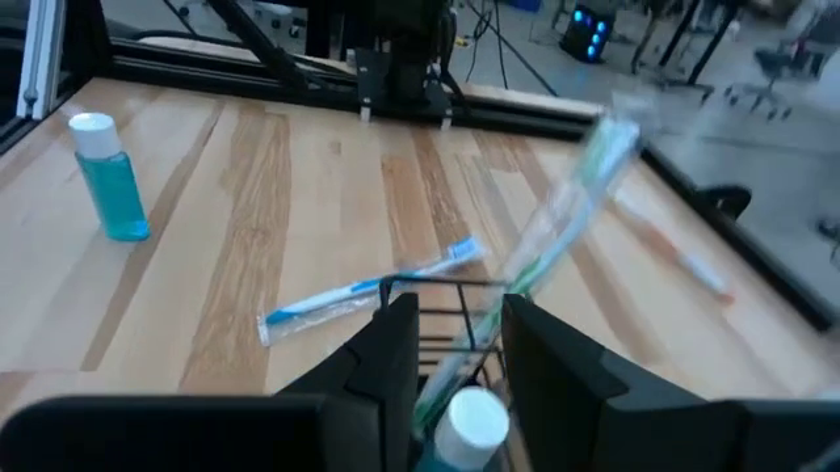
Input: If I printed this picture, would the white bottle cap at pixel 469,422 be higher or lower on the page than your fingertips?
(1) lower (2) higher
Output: 1
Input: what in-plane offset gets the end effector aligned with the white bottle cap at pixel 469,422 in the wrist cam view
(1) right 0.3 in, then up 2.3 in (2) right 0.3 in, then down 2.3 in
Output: 2
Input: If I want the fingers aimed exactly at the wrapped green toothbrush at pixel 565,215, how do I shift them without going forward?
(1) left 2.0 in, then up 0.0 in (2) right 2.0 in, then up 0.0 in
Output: 2
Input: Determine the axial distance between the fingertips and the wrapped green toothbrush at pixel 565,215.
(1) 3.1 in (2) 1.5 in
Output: 1
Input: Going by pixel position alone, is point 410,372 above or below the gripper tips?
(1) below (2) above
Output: 1
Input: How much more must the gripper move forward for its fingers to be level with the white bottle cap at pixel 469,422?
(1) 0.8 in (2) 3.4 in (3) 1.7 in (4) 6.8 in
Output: 1
